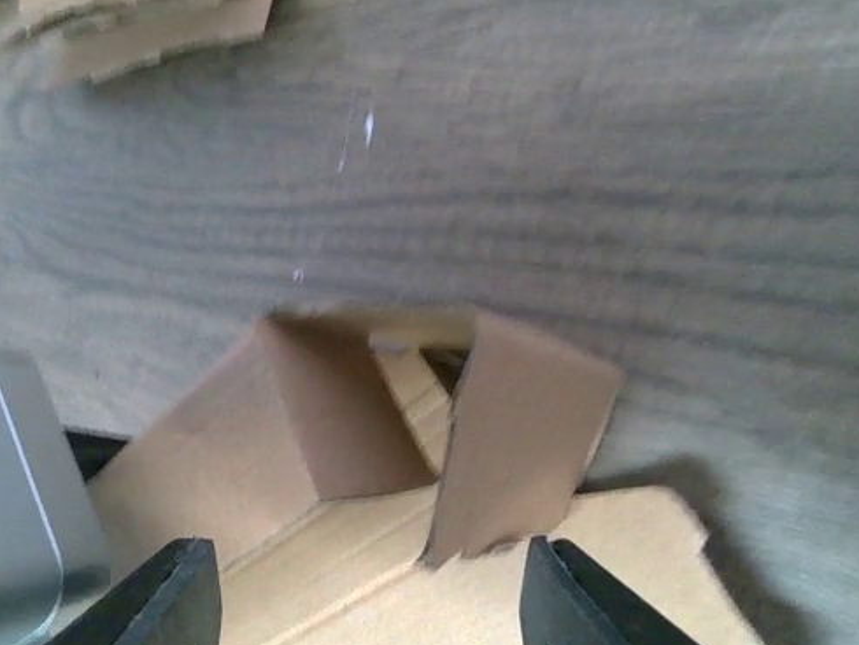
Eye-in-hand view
Query: How far across, left or right, is the cardboard box seen at (302, 460) from the jaws? Use a full sentence.
Result: Relative to the jaws, the side-to-side position of the cardboard box seen at (302, 460) is 1.4 centimetres to the left.
Query: How far in front of the end effector tip, along its axis, is the cardboard box seen at (302, 460)? Use a full sentence.
Result: In the gripper's forward direction, the gap from the tips to the cardboard box seen at (302, 460) measures 4.4 centimetres.
